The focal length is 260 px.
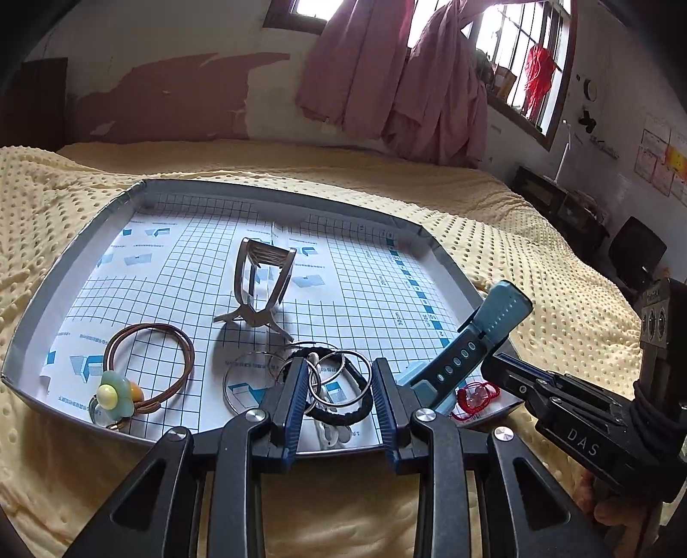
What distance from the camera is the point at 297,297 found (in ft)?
0.64

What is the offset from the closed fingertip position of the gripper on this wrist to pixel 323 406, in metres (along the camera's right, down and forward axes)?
(-0.008, 0.022, 0.002)

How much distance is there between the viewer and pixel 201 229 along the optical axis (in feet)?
0.71

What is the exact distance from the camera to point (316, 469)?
10.7 centimetres

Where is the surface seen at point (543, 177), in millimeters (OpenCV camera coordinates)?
(1106, -662, 1001)

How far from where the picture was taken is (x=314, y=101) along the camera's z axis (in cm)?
74.9

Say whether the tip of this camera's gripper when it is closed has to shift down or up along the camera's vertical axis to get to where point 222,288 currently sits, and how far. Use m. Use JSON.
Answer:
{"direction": "up", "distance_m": 0.042}

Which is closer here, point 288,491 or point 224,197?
point 288,491

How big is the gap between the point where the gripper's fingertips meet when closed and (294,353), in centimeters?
3.9

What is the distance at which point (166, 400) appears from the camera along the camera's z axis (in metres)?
0.11

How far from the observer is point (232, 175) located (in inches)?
14.04

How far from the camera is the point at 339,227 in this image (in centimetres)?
29.3

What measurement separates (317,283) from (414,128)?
1034 millimetres

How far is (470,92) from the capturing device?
80.8cm

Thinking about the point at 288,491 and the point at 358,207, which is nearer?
the point at 288,491

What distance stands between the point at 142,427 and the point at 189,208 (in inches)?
8.65

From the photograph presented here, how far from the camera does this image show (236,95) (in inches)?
27.49

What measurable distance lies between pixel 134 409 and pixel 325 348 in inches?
4.72

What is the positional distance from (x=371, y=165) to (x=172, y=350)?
91.8 centimetres

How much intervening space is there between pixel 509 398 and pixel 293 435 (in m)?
0.17

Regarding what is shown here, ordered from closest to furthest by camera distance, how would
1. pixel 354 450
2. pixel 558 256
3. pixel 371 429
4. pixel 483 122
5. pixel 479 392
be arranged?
1. pixel 354 450
2. pixel 371 429
3. pixel 479 392
4. pixel 558 256
5. pixel 483 122

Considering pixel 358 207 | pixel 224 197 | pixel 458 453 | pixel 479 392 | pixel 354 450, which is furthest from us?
pixel 358 207

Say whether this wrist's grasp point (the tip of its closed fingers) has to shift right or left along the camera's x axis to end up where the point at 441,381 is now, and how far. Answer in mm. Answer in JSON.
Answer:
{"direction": "right", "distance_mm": 52}

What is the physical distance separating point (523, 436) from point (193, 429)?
21.4 centimetres

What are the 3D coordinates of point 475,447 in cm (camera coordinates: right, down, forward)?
(4.4, 4.7, 6.7)

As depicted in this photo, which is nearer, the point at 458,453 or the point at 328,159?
the point at 458,453

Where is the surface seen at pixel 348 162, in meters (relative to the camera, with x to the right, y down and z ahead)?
(0.030, -0.476, 0.836)
